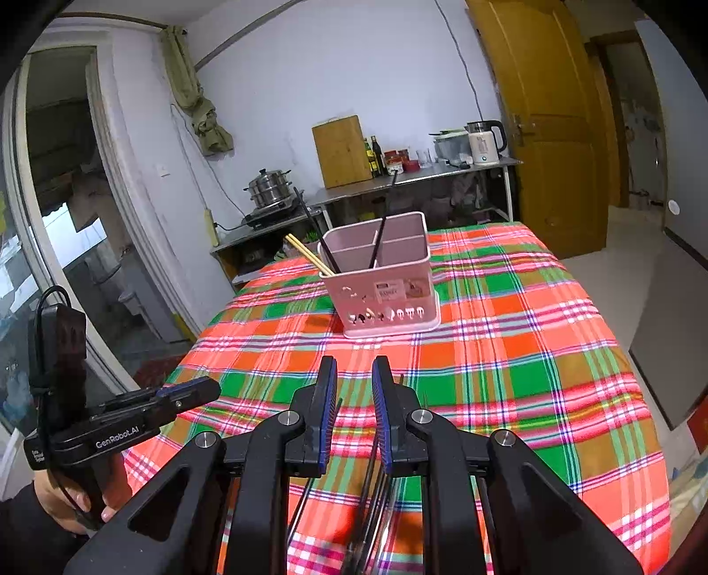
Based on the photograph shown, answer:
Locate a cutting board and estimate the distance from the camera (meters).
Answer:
(340, 151), 1.567 meters

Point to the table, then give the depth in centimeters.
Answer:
(531, 331), 29.5 centimeters

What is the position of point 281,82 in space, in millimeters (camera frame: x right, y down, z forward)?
(-475, -1436, 1360)

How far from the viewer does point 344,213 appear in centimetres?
168.2

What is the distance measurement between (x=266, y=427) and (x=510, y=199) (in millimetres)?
1582

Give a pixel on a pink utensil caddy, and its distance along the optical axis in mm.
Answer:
[383,282], 346 mm

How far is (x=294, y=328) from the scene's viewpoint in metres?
0.469

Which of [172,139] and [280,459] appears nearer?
[280,459]

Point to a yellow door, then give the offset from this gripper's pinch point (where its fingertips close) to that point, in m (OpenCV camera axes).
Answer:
[552,123], offset (1.175, -1.058, 0.886)

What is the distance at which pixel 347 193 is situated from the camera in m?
1.362

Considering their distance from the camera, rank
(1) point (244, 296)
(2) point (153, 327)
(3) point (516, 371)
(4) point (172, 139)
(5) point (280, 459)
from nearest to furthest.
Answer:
(5) point (280, 459), (3) point (516, 371), (1) point (244, 296), (4) point (172, 139), (2) point (153, 327)

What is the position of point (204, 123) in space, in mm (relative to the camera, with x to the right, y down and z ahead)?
(-995, -1175, 1360)

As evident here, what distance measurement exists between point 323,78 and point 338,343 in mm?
1771

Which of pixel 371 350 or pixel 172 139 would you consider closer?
pixel 371 350

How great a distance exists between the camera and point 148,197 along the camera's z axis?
105.9cm

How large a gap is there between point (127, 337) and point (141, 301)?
1.379 m

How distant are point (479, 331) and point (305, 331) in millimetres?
277

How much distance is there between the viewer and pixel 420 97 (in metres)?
1.360

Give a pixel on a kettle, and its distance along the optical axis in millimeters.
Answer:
(484,141), 1094 millimeters

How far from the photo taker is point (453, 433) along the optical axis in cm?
7.0

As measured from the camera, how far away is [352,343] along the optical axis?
0.398 meters

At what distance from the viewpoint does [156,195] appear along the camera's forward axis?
1.108 meters
